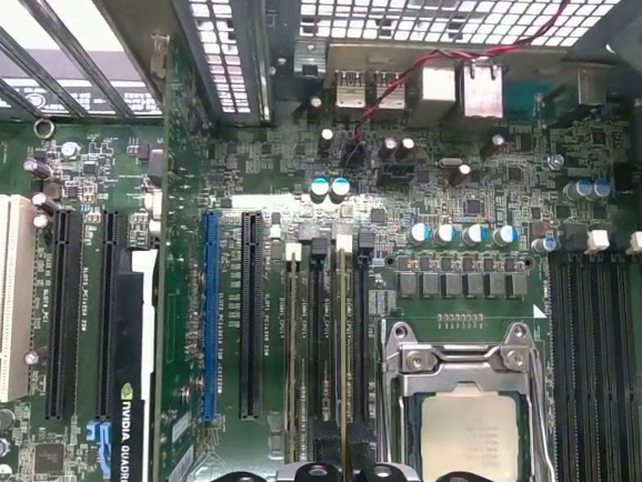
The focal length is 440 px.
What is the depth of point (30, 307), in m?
0.190
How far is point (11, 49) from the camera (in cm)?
14.7
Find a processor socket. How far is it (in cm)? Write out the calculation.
Location: (470, 434)
Endpoints: (379, 408), (542, 411)
Span in pixels = sqrt((542 - 379)^2 + (411 - 408)^2) = 163 px
Real span: about 7.5 cm
Depth = focal length * real span / span in pixels = 440 * 7.5 / 163 = 20.2 cm
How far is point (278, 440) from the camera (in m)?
0.193
